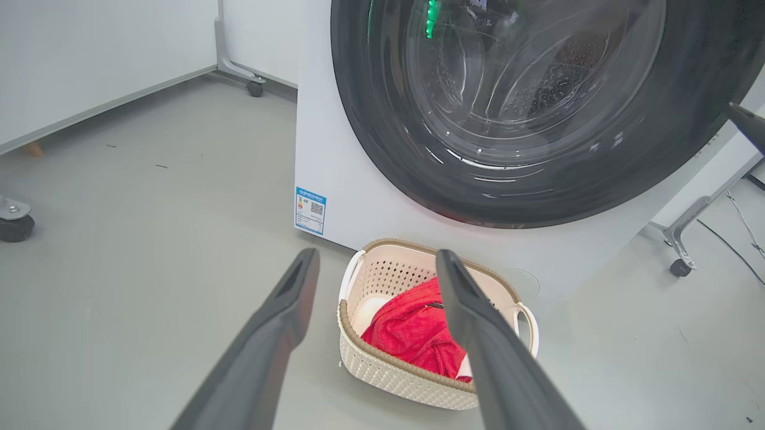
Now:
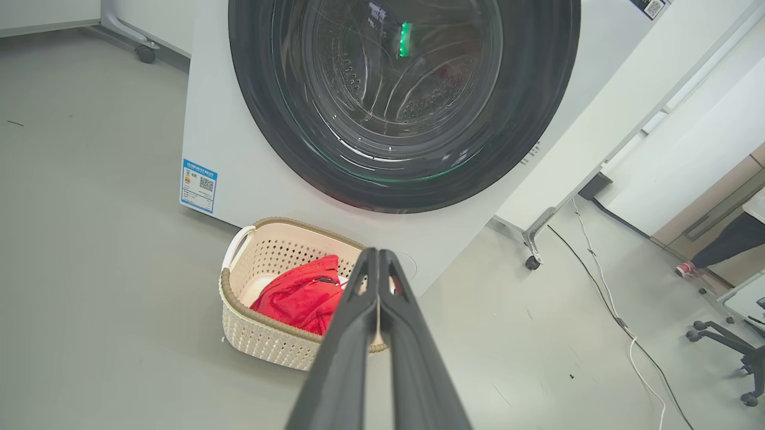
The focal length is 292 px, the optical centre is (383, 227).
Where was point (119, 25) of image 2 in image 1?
[232, 67]
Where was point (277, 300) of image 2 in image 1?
[390, 327]
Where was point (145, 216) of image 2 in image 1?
[266, 241]
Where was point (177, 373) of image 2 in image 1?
[302, 395]
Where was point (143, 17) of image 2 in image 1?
[248, 56]
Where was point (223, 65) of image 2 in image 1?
[326, 92]
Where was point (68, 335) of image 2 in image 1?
[212, 357]
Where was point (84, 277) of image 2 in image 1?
[222, 302]
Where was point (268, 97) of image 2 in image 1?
[372, 117]
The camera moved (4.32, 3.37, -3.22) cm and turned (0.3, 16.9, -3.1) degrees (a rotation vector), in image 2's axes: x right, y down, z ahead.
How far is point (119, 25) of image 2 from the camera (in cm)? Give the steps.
Match in image 1: (232, 67)
Lens distortion: too large to triangulate
Estimated depth ≈ 87.7 cm
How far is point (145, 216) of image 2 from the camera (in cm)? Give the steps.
Match in image 1: (266, 241)
Lens distortion: small
Corrected for the turn = (266, 241) rotated by (-0.3, -16.9, 3.1) degrees = (148, 235)
Shift in y = 235 - 216 = 19 px
Pixels from centre = 235 - 227 = 8 px
Depth = (focal length · move down - pixels from centre · move ahead) / shift = (292 · 3.37 - 8 · (-3.22)) / 19 = (984.04 - (-25.76)) / 19 = 1009.8 / 19 = 53.1 cm
